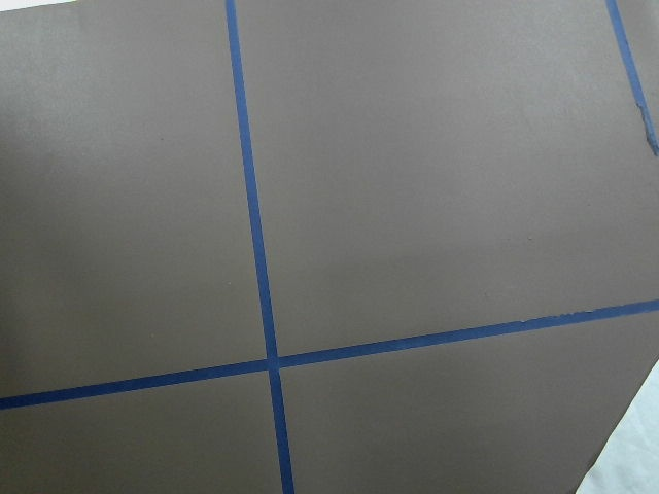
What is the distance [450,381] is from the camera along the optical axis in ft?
1.418

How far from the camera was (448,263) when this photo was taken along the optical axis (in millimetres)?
452

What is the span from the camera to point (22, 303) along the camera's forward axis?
441mm

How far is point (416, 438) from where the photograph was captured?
0.423m

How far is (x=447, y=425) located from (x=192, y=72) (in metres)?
0.419

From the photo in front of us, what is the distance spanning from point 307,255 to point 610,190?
0.989ft

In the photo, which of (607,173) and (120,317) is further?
(607,173)

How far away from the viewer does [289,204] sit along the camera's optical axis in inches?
18.14

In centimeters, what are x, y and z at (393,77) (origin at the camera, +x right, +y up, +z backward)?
(6.5, 17.4, -48.5)

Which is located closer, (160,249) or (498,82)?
(160,249)

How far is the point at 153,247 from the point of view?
0.452 metres

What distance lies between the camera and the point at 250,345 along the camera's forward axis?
1.432 feet

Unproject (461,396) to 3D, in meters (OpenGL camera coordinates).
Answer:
(0.118, -0.132, -0.430)

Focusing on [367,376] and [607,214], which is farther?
[607,214]

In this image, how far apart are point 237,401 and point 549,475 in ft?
0.925

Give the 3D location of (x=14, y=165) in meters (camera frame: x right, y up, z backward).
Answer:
(-0.307, 0.083, -0.465)

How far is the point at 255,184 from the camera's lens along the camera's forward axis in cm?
46.4

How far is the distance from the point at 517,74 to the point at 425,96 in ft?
0.320

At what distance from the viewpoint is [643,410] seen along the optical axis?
428mm

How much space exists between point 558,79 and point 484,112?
8.6 cm

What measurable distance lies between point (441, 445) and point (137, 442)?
26.7cm
